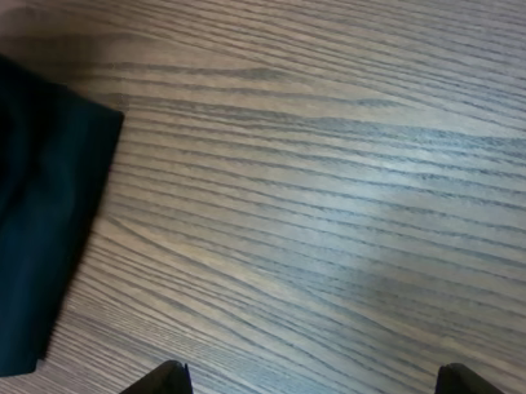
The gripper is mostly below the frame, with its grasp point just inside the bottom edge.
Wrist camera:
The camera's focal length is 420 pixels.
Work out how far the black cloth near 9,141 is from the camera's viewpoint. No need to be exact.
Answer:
around 257 mm
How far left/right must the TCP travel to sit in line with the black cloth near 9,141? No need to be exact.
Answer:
188 mm to the left
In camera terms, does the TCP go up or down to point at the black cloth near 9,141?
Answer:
up
